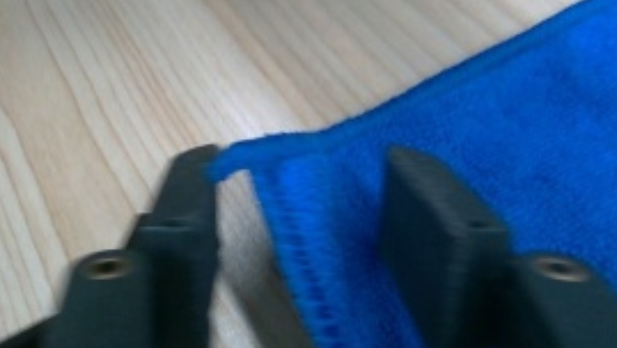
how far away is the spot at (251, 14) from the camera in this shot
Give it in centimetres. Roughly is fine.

15 cm

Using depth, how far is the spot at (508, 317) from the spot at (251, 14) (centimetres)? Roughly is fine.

11 cm

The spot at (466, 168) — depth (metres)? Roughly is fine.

0.11 m

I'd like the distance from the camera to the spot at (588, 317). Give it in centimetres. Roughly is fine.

6 cm

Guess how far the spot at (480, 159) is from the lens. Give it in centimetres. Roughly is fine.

11 cm

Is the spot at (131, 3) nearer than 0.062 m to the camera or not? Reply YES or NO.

NO

